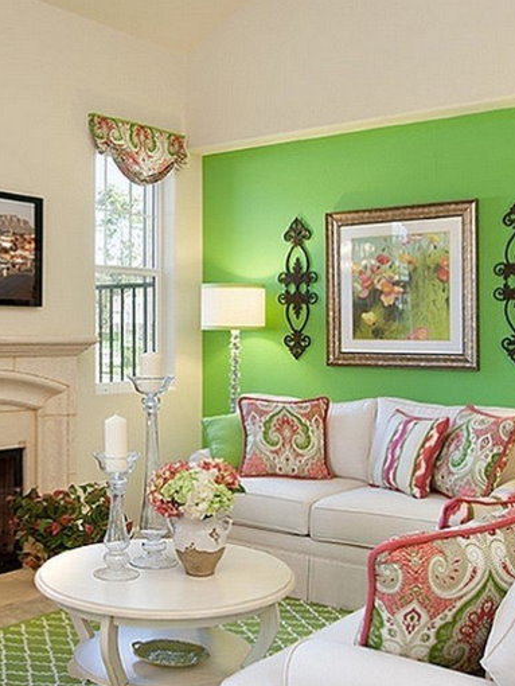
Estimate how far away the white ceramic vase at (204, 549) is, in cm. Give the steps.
Edges: (201, 518), (201, 578)
Physical size ≈ 20.2 cm
Apparent size = 578 - 518 = 60 px
Focal length ≈ 910 px
Distance from the camera = focal length · physical size / apparent size = 910 · 20.2 / 60 = 306.4 cm
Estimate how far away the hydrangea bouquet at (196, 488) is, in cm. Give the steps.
Edges: (148, 501), (243, 486)
Physical size ≈ 31.9 cm
Apparent size = √((243 - 148)² + (501 - 486)²) = 96 px
Distance from the camera = focal length · physical size / apparent size = 910 · 31.9 / 96 = 302.4 cm
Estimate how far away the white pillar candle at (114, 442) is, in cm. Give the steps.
Edges: (116, 414), (116, 472)
Physical size ≈ 19.5 cm
Apparent size = 472 - 414 = 58 px
Distance from the camera = focal length · physical size / apparent size = 910 · 19.5 / 58 = 305.9 cm
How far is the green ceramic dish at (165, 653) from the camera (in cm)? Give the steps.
Edges: (132, 649), (208, 657)
Physical size ≈ 26.8 cm
Apparent size = √((208 - 132)² + (657 - 649)²) = 76 px
Distance from the camera = focal length · physical size / apparent size = 910 · 26.8 / 76 = 320.9 cm
